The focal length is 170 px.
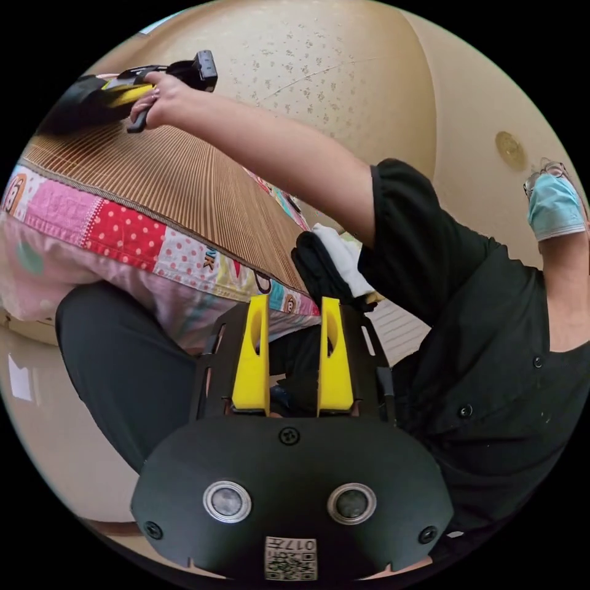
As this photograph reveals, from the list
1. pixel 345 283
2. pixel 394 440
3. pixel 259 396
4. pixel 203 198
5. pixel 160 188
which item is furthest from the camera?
pixel 345 283

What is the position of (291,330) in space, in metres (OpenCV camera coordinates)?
(-0.021, 0.133, 0.797)

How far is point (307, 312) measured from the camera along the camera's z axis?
0.768 m

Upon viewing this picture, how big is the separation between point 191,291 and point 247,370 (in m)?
0.303

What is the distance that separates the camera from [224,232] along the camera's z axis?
1.308 feet

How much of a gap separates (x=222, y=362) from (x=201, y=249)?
309 millimetres

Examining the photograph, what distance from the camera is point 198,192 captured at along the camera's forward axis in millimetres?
364

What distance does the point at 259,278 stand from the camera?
1.536 feet

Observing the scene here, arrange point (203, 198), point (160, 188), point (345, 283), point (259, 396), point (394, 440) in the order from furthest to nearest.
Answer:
point (345, 283), point (203, 198), point (160, 188), point (259, 396), point (394, 440)

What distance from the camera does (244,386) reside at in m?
0.066

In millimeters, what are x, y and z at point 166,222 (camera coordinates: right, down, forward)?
(-228, -140, 237)

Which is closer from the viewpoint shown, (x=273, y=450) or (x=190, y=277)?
(x=273, y=450)

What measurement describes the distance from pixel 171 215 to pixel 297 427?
0.367m

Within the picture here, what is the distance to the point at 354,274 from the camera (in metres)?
0.748

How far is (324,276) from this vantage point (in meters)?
0.801

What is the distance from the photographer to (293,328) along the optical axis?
788mm

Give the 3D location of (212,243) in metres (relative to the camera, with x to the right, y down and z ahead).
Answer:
(-0.181, -0.125, 0.338)

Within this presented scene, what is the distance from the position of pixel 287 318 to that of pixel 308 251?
356 millimetres

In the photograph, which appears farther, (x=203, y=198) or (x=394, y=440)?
(x=203, y=198)

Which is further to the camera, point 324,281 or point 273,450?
point 324,281

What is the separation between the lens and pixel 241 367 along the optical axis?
0.073 m

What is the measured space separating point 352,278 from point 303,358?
0.408m

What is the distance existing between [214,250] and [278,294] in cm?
26.4
